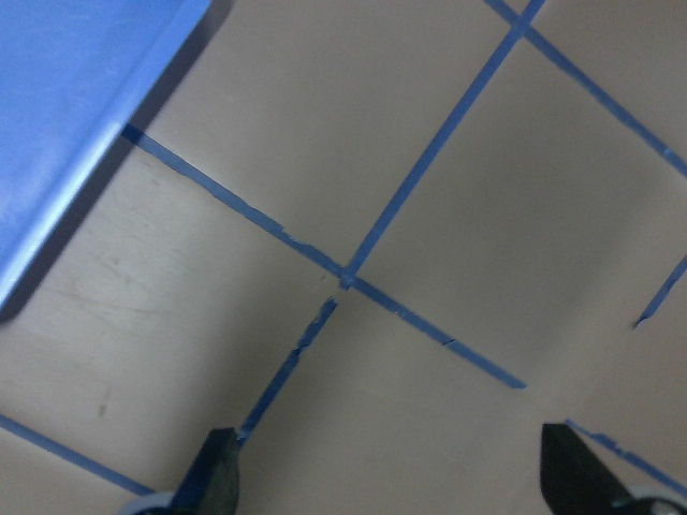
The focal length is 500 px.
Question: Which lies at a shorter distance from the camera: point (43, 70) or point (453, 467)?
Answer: point (43, 70)

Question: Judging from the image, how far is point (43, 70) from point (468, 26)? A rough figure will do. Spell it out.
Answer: twelve inches

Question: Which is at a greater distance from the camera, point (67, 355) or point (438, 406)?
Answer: point (438, 406)

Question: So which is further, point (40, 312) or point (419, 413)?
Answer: point (419, 413)

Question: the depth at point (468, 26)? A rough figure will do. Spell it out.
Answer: fifteen inches

